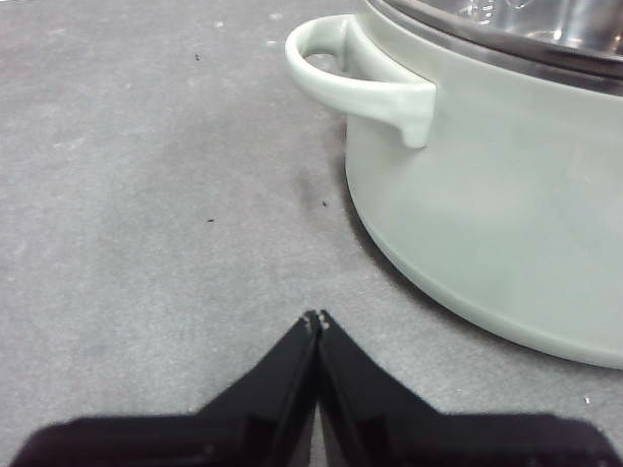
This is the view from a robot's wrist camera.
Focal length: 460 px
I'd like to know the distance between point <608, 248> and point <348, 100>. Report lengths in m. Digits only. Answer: 0.095
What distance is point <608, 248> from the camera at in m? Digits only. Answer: 0.145
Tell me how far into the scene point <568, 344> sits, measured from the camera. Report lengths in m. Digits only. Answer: 0.178
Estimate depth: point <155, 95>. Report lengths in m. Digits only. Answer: 0.417
